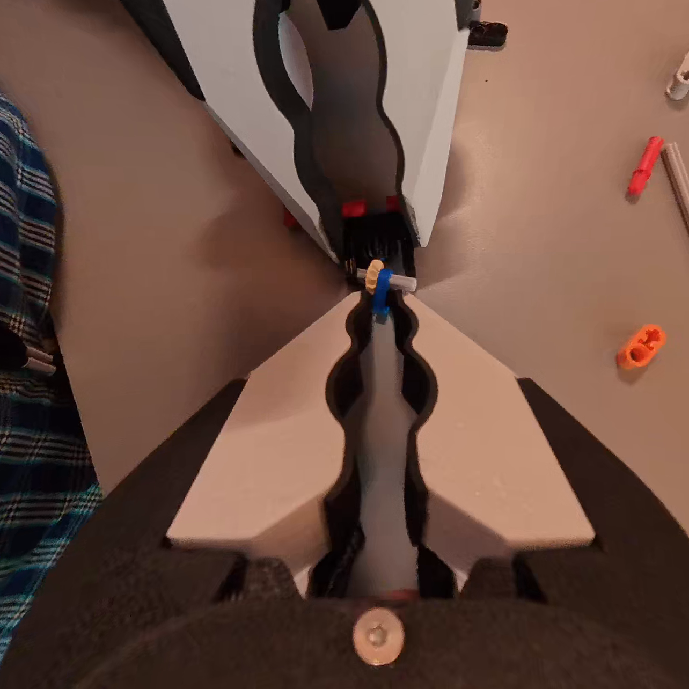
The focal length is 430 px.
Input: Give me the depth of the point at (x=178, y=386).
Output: 16.6 cm
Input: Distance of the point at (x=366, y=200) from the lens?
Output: 16.8 cm
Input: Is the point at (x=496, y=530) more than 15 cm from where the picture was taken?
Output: no
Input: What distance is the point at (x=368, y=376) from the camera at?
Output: 15.4 cm
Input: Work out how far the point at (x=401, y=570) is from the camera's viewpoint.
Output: 14.0 cm
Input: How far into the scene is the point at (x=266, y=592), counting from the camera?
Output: 5.8 cm
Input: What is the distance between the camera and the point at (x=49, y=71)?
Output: 20.6 cm
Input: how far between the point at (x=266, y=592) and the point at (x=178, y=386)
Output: 12.0 cm
